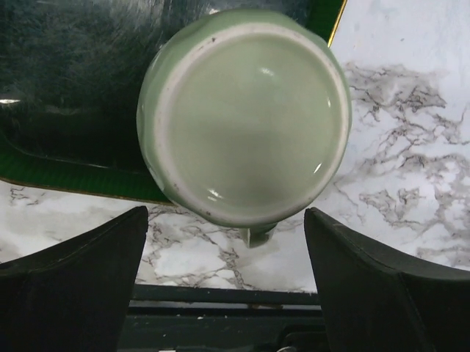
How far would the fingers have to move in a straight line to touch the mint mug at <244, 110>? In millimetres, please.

67 millimetres

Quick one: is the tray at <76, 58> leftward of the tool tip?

Yes

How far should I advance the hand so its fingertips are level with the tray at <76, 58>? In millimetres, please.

72 millimetres

